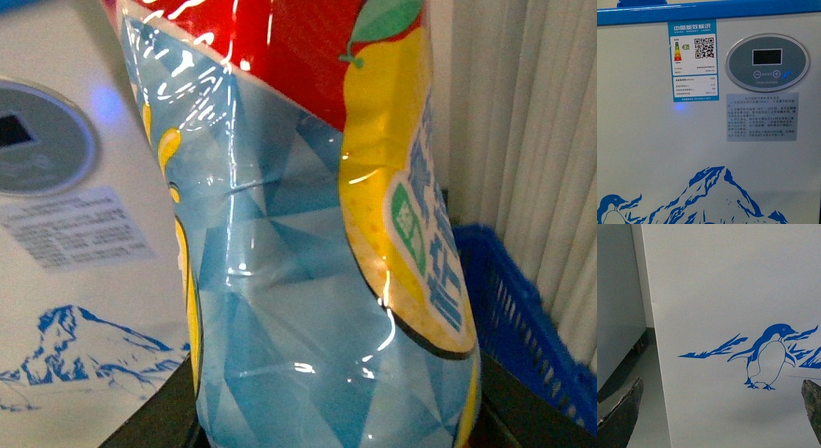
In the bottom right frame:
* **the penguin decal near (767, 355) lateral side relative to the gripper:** Right
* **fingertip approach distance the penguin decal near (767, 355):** 19.4 centimetres
